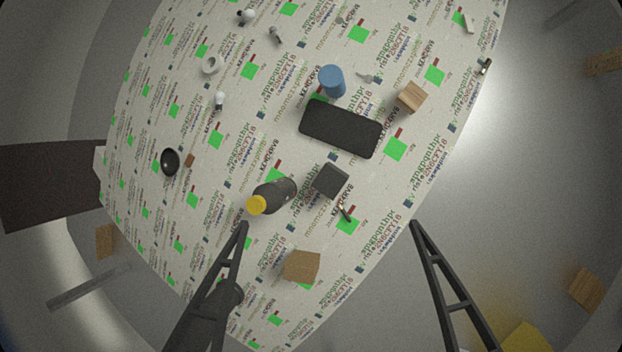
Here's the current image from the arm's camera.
The distance between the lens and the plug at column 345, row 214 is 44.2 cm.
Along the viewing axis, the phone at column 340, row 127 lies beyond the bottle at column 271, row 196 by 7.0 cm.
Relative to the camera, the cube at column 330, row 180 is deeper than the cylinder at column 332, row 81 by 5.6 cm.
Pixel column 478, row 204 is at a depth of 110.1 cm.
Checking the key at column 366, row 78 against pixel column 513, row 271, the one with less depth is the key at column 366, row 78.
The z-distance from the camera to pixel column 143, row 115 is 55.4 cm.
The camera sees pixel column 252, row 173 at a depth of 48.6 cm.
